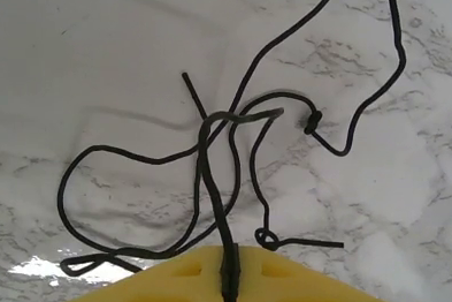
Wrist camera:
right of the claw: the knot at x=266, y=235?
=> Yep
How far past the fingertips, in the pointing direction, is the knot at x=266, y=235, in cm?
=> Roughly 6.1 centimetres ahead of the tips.
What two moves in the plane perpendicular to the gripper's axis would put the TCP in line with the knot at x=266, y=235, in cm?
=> Move 1.3 centimetres to the right and 4.5 centimetres down.
